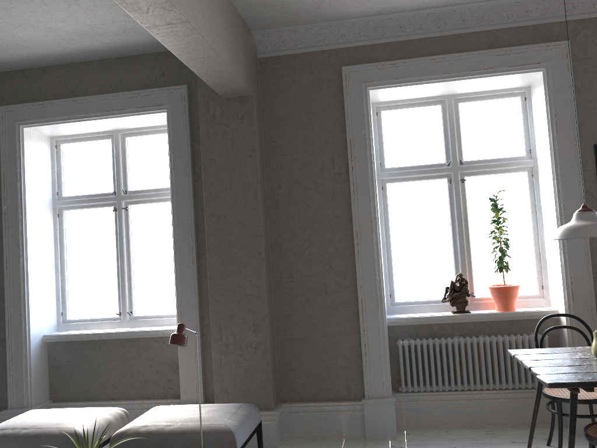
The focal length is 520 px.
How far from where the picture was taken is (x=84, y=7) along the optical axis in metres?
3.63

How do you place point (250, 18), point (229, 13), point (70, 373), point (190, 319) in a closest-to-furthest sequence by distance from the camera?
point (229, 13) → point (250, 18) → point (190, 319) → point (70, 373)

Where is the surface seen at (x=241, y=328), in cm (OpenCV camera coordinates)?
(-62, 82, 404)

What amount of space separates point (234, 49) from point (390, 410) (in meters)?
2.93

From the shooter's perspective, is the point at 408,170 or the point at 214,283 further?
the point at 408,170

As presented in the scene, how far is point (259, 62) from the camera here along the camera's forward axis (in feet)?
14.2

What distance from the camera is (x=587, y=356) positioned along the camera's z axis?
125 inches

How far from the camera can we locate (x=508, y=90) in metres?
4.40

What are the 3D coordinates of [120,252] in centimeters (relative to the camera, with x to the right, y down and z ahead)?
(-186, 26, 482)

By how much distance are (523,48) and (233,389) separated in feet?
11.4

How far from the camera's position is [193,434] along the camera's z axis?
3142mm

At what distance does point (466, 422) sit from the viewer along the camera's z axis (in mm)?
4151

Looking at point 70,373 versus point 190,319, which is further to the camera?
point 70,373

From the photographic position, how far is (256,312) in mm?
4032

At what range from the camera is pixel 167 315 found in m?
4.75

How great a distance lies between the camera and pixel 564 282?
392 centimetres

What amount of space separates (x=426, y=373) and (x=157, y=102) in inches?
125

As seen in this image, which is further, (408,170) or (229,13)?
(408,170)

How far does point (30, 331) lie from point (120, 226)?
1.17 m

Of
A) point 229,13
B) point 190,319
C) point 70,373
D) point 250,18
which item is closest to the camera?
point 229,13

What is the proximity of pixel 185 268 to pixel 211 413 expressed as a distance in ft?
4.43

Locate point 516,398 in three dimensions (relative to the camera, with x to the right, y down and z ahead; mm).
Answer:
(1559, 1384, 4106)

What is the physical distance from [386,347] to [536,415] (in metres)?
1.16
